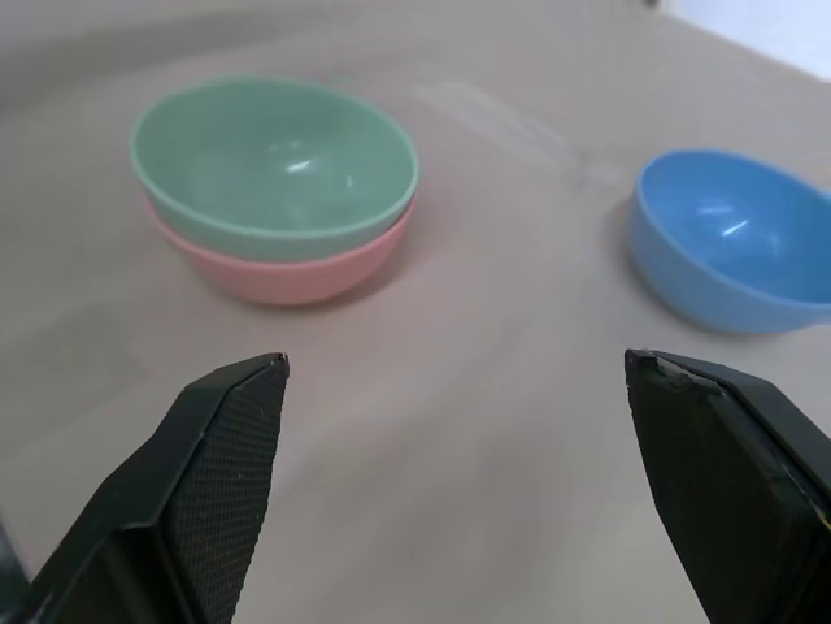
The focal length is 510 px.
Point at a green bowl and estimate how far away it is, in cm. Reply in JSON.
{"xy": [275, 163], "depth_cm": 30.7}
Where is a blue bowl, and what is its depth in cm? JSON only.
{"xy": [734, 243], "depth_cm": 33.1}
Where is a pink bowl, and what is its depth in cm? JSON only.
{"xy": [288, 268], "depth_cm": 21.9}
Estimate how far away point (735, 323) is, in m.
0.27
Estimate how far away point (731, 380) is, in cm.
7.4
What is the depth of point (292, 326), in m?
0.27
